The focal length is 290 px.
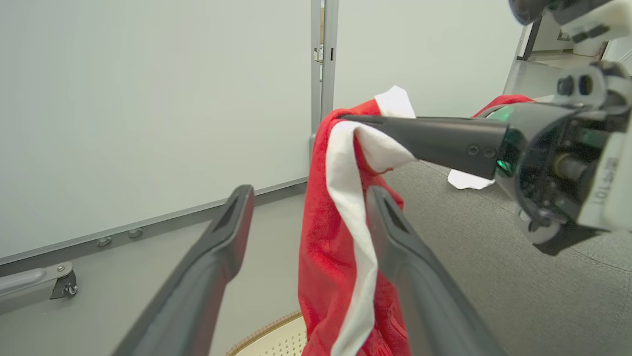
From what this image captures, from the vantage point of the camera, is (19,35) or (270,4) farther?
(270,4)

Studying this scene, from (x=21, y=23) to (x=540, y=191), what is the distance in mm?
809

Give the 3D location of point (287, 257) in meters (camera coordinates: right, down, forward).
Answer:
(-0.079, 0.221, 0.792)

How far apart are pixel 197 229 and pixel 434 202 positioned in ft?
2.236

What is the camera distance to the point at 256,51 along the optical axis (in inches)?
29.03

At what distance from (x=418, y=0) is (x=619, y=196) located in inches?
40.06

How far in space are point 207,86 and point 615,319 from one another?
86.2cm

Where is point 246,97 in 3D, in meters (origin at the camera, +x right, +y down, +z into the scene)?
(-0.190, -0.224, 0.780)

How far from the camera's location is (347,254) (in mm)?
143

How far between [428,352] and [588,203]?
0.254ft

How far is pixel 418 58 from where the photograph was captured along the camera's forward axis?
1008 millimetres

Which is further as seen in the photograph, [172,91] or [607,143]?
[172,91]

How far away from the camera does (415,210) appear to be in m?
0.581

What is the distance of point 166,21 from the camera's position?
610mm

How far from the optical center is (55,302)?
0.639 meters

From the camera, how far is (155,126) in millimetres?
697

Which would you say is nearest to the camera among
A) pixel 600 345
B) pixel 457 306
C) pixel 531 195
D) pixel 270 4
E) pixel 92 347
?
pixel 457 306

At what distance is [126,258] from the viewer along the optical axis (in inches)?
30.27

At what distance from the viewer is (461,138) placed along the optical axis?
4.89 inches

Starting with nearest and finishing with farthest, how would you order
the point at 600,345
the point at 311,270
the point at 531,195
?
the point at 531,195, the point at 311,270, the point at 600,345

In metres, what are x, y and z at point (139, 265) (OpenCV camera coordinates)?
(-0.483, 0.240, 0.749)

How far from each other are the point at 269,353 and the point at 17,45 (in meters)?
0.751
